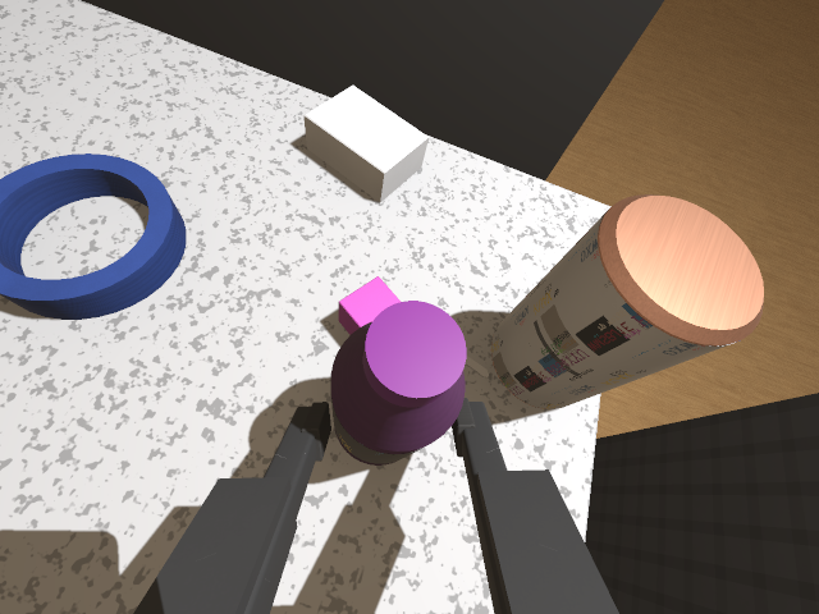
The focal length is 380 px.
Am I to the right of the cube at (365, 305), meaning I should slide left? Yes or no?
Yes.

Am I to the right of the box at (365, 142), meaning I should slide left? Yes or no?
Yes.

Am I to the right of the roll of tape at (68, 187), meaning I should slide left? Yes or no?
Yes.

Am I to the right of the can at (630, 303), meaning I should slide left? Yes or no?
No.

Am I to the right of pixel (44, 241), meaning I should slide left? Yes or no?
Yes.

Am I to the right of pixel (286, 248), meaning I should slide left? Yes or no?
Yes.

